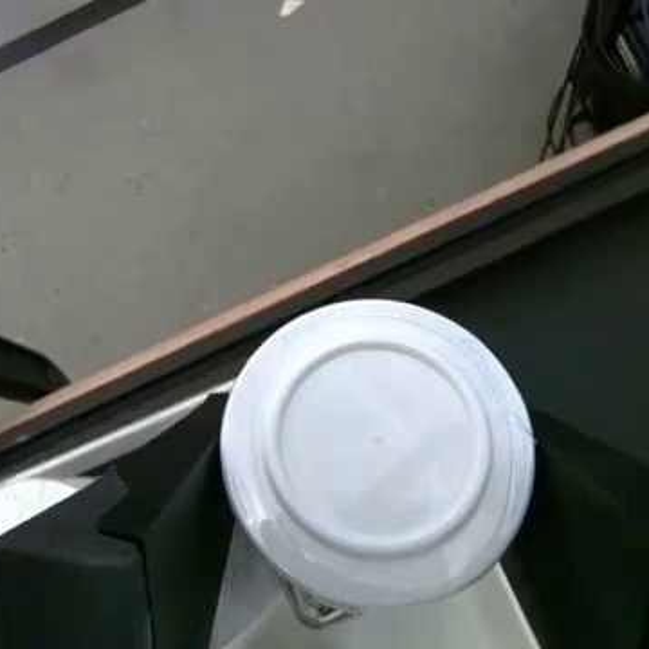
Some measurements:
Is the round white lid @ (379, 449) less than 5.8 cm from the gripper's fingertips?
Yep.
